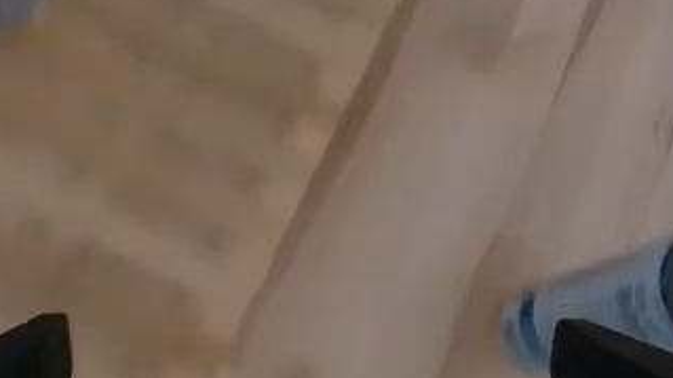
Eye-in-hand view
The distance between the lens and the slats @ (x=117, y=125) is 0.261 meters.
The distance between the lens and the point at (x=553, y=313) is 0.385 meters.
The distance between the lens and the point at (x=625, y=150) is 0.512 meters.
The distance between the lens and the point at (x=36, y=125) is 0.253 meters.
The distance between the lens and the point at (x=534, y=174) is 0.489 meters.
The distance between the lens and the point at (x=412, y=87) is 0.490 meters.
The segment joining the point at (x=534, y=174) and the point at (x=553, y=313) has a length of 0.132 meters.
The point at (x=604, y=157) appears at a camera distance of 0.506 meters.
